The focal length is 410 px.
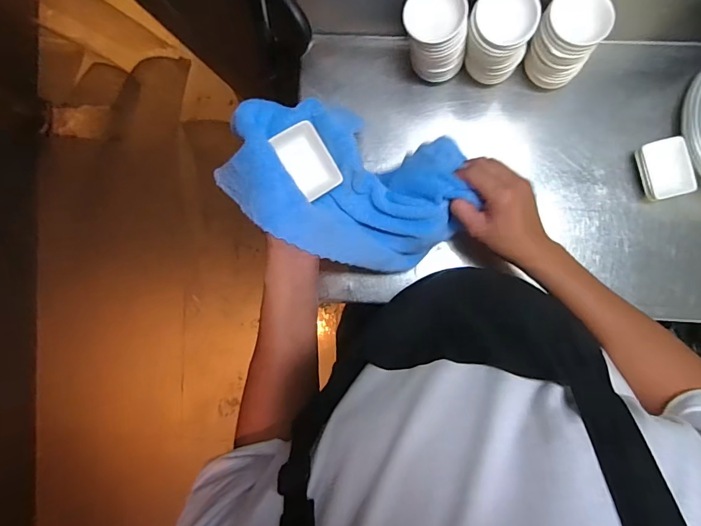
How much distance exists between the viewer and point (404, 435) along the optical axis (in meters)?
0.262

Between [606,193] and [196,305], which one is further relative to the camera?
[196,305]

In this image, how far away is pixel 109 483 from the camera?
157.6 centimetres

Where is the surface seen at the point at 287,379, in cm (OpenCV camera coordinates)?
(-6.8, 12.9, 46.0)

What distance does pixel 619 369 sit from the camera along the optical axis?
39.2 cm

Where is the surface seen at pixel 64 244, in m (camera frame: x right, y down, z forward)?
(-0.965, -0.064, 1.474)

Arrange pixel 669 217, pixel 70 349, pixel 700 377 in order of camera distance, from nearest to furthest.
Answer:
pixel 700 377
pixel 669 217
pixel 70 349

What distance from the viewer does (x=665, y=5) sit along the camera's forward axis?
0.542 metres

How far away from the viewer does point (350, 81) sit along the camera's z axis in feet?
2.019

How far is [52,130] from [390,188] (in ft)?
5.087

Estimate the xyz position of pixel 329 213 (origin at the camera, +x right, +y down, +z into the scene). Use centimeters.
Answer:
(-2.3, -5.8, 47.9)

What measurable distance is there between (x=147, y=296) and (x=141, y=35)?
2.992 ft

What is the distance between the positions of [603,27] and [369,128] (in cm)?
31.8

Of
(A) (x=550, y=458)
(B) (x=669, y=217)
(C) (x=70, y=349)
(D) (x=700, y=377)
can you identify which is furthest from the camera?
(C) (x=70, y=349)

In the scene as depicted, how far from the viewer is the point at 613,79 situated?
55.0cm

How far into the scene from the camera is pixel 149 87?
5.058 feet

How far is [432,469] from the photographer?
0.242 metres

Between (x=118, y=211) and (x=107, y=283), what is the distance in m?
0.259

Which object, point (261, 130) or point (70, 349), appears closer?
point (261, 130)

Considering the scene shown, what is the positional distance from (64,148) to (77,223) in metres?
0.268

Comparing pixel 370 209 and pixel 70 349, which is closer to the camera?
pixel 370 209

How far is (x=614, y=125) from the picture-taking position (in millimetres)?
564

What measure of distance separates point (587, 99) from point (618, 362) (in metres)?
0.381
